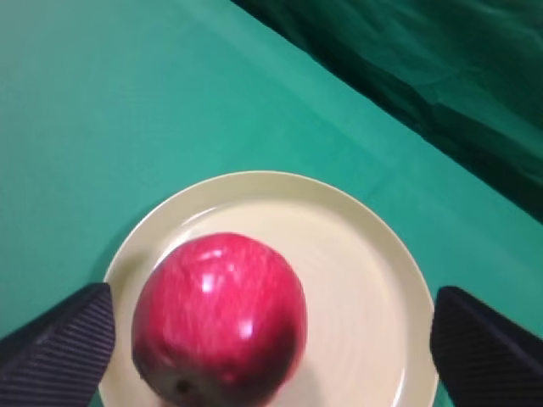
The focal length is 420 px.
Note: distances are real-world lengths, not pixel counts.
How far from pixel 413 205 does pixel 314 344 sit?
0.13 meters

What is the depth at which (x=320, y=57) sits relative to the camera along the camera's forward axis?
0.41 m

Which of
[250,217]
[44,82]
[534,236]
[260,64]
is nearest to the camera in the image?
[250,217]

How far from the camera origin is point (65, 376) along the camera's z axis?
0.10 meters

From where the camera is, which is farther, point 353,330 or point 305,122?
point 305,122

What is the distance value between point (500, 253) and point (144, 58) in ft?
1.02

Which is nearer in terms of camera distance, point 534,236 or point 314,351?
point 314,351

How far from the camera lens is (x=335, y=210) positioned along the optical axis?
10.92 inches

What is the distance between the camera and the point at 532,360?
80 millimetres

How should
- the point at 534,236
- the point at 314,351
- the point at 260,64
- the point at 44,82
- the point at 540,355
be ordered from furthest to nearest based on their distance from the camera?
the point at 260,64 > the point at 44,82 > the point at 534,236 > the point at 314,351 > the point at 540,355

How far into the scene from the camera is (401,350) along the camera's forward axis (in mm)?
235

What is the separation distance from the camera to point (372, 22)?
1.149ft

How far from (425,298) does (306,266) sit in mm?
70

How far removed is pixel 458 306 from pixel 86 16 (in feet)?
1.28

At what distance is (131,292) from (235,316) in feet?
0.34

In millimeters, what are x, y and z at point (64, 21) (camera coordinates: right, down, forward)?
(-179, -152, 367)

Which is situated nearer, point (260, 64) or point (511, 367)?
point (511, 367)

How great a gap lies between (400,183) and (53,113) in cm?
25.9

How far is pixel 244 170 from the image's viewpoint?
30.0 centimetres

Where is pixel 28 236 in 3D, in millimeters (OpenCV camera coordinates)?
(-145, 24, 253)

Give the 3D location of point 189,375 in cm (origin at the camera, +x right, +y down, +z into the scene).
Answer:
(-2.9, 6.4, 15.2)

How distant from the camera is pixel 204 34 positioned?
380mm

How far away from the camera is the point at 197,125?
318mm
